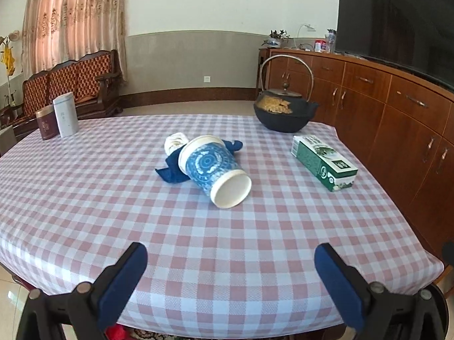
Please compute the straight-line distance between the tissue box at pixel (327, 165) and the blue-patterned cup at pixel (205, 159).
0.184 metres
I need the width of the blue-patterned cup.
0.056 metres
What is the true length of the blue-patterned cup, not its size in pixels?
0.103 metres
